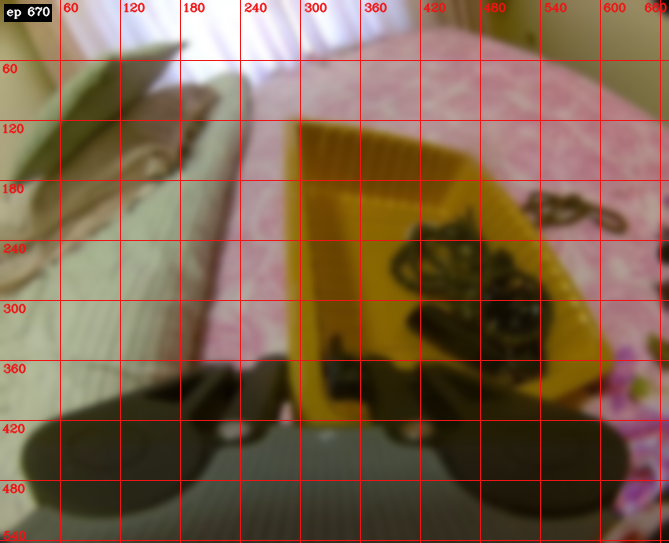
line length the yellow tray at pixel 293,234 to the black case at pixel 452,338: 12.3 centimetres
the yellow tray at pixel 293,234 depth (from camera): 15.3 centimetres
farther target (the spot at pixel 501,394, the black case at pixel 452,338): The black case at pixel 452,338
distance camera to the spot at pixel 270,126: 73.0 centimetres
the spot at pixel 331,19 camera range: 135.1 centimetres
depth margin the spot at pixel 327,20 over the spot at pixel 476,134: 95.0 centimetres
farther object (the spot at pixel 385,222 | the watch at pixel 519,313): The spot at pixel 385,222
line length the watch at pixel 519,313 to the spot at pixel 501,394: 15.7 centimetres
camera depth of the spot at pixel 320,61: 104.6 centimetres
